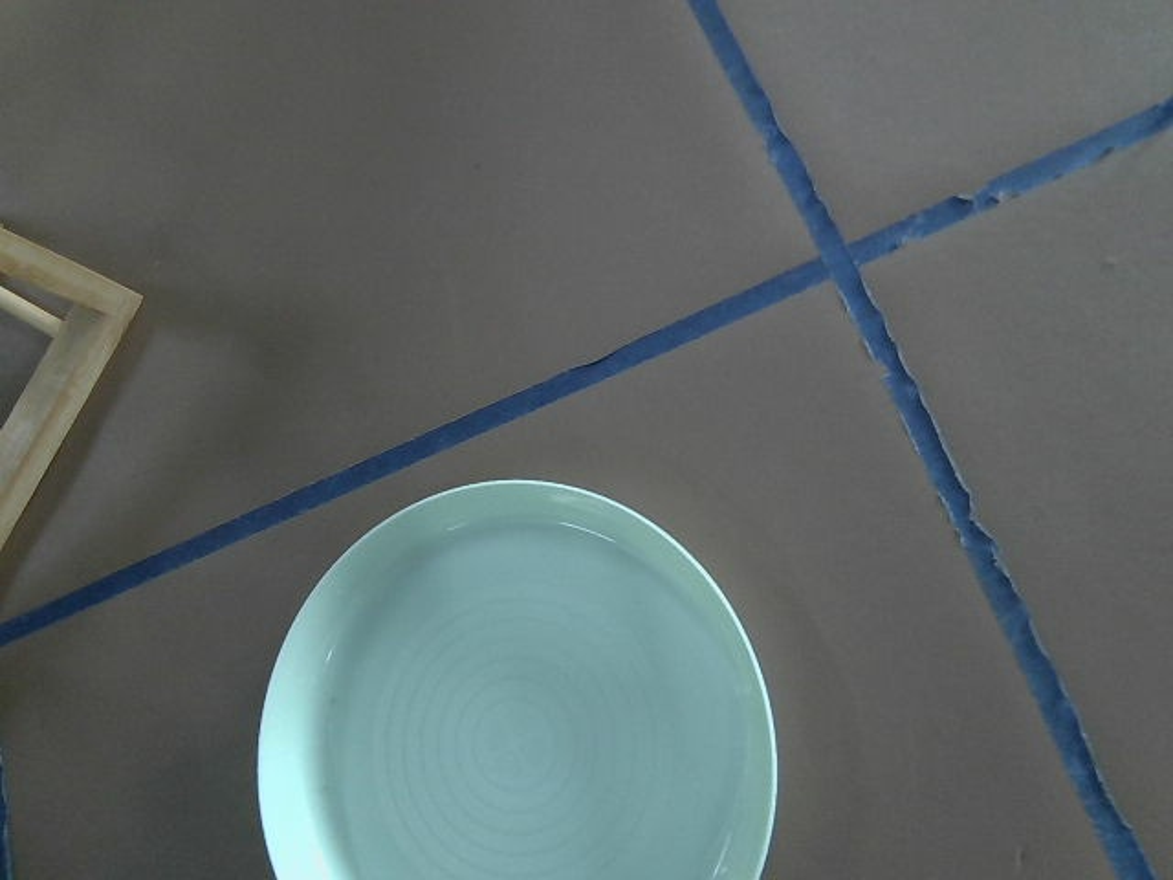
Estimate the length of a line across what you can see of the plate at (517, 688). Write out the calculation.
True size: about 18.6 cm
Edge pixels: (270, 680), (763, 680)
Size in the image = 763 - 270 = 493 px
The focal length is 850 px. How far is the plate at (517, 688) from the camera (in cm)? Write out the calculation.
Depth = focal length * true size / size in the image = 850 * 18.6 / 493 = 32.1 cm
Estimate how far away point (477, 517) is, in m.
0.329
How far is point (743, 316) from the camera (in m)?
0.322
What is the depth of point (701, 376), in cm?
31.9
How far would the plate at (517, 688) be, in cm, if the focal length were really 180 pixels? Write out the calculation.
Depth = focal length * true size / size in the image = 180 * 18.6 / 493 = 6.8 cm
